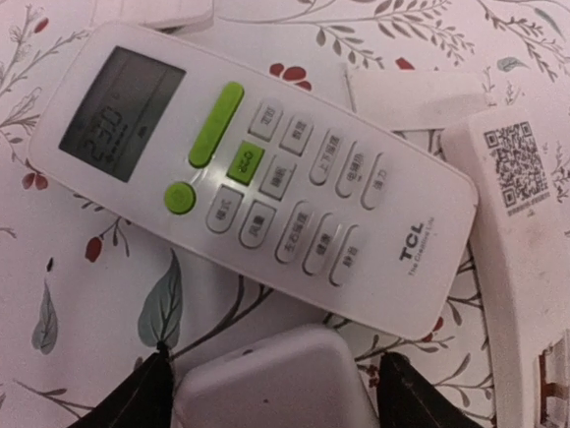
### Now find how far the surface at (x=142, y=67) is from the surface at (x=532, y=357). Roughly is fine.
16 cm

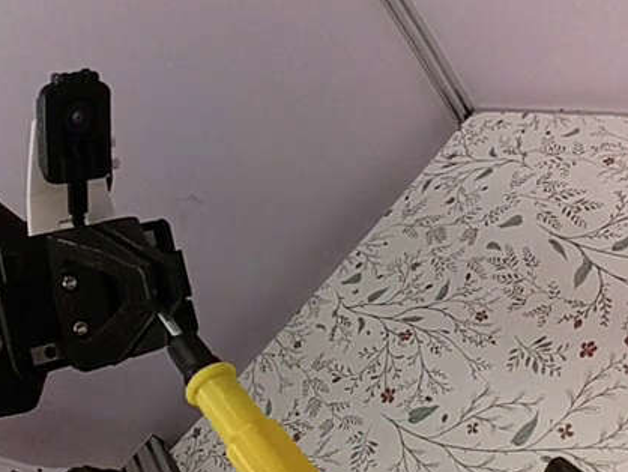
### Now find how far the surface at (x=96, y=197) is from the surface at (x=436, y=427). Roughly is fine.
36 cm

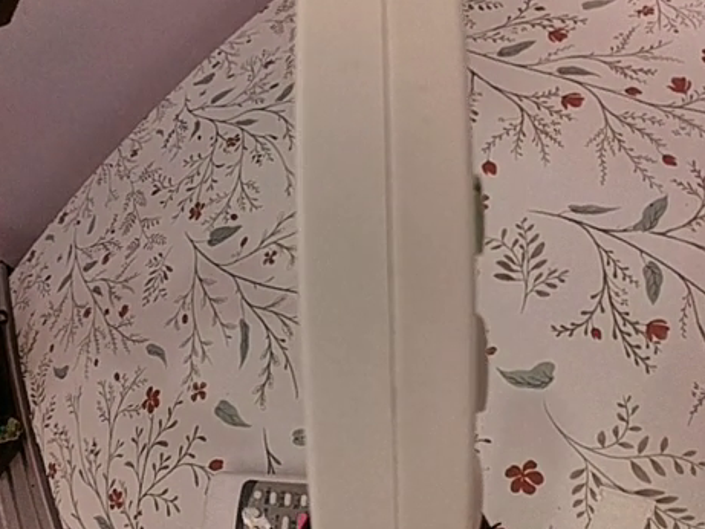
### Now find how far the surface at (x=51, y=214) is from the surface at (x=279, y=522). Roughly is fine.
54 cm

